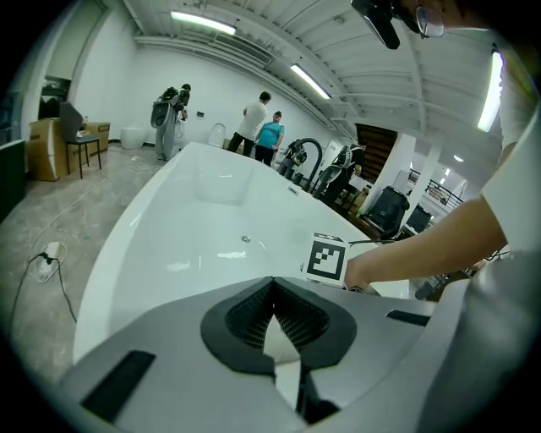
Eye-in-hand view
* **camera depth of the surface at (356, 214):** 268 centimetres
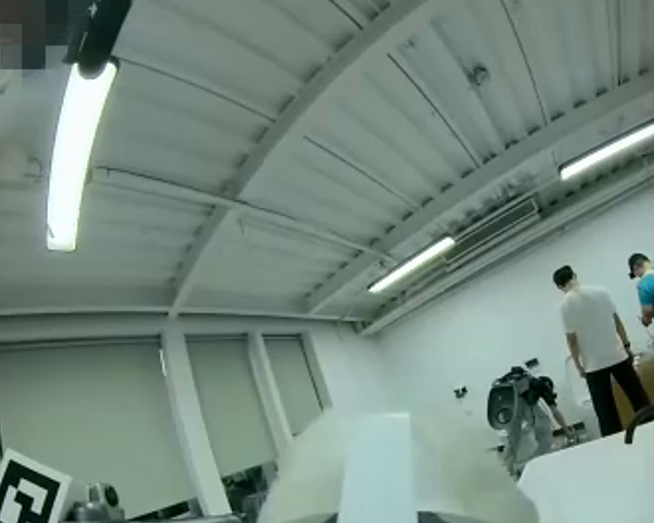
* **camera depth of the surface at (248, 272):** 300 centimetres
